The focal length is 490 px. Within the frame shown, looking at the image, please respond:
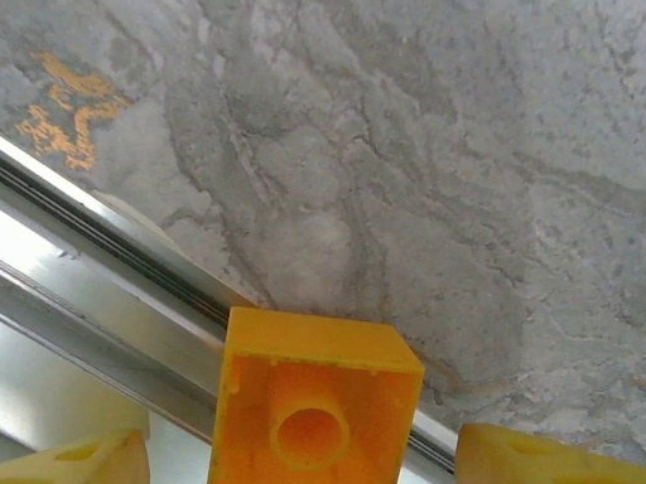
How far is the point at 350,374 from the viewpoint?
0.086 metres

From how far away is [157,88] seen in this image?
0.086 metres

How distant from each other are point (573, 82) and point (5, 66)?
0.104 meters

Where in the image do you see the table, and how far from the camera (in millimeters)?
(462, 150), 97 millimeters

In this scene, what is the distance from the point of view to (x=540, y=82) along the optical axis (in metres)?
0.097

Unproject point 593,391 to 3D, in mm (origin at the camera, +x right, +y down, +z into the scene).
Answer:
(61, 34, 111)

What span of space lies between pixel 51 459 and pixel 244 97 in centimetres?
6.9

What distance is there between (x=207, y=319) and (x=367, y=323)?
3.2 cm

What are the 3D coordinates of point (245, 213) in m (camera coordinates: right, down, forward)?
(-0.015, -0.005, 0.092)

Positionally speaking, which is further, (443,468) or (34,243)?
(443,468)

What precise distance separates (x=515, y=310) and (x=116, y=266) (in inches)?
3.21

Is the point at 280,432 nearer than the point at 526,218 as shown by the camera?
Yes

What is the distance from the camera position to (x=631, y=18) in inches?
3.87

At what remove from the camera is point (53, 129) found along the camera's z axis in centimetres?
8.5

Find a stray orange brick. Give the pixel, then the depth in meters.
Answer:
[314, 435], 0.084 meters

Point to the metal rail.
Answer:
[6,329]

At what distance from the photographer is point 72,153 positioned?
0.086 metres

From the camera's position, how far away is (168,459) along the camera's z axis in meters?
0.098

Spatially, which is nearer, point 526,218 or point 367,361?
point 367,361

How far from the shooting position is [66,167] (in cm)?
8.6
